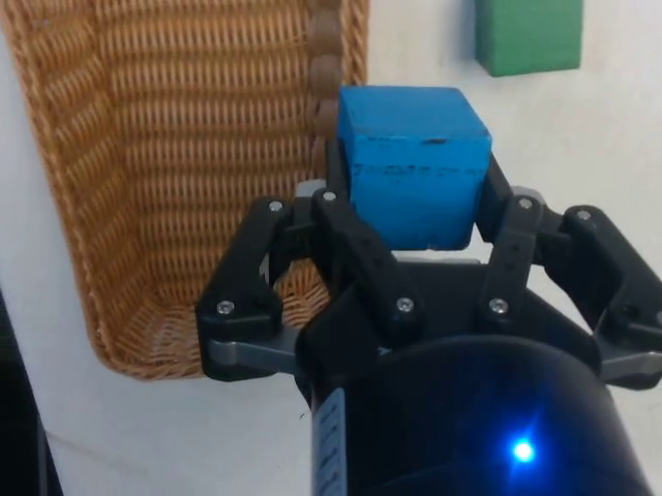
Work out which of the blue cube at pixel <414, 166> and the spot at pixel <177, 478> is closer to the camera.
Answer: The blue cube at pixel <414, 166>
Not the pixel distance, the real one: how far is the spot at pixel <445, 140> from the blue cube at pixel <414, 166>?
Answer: 0.013 meters
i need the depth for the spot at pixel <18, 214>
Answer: 0.458 meters
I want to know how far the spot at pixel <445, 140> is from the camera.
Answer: 0.195 meters
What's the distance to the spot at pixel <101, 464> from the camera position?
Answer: 0.581 meters
